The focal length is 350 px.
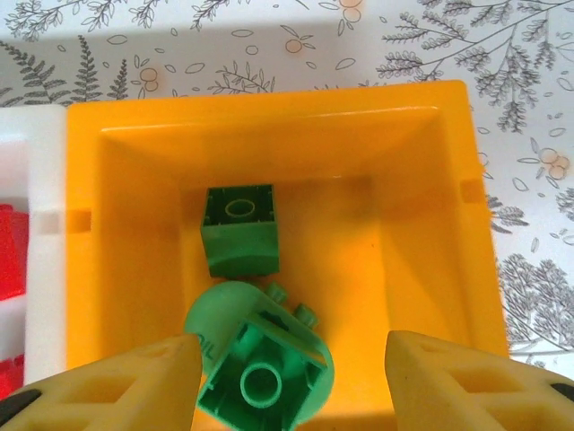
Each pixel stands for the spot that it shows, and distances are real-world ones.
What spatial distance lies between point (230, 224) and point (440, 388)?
3.85 inches

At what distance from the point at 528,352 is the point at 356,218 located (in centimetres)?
10.8

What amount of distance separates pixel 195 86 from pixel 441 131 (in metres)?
0.132

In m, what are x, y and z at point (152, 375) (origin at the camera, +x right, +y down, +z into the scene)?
(-0.027, 0.032, 0.069)

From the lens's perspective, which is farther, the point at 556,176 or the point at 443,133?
the point at 556,176

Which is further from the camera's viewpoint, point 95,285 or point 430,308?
point 430,308

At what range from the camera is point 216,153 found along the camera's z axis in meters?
0.123

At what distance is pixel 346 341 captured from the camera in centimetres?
16.7

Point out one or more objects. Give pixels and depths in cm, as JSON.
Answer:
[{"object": "small green plastic lego brick", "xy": [260, 368], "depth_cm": 11.5}, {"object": "orange-yellow plastic bin", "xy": [430, 180], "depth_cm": 11.4}]

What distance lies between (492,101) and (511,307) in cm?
10.9

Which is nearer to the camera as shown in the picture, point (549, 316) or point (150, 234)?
point (150, 234)

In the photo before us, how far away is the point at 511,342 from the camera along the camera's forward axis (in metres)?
0.172

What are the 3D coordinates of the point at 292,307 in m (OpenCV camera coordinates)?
(0.002, 0.044, 0.169)

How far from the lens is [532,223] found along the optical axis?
0.180 meters

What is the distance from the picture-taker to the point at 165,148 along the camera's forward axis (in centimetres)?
11.3

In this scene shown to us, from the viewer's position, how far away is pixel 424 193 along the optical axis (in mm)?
119

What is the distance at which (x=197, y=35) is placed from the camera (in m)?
0.188

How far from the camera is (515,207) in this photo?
7.11 inches
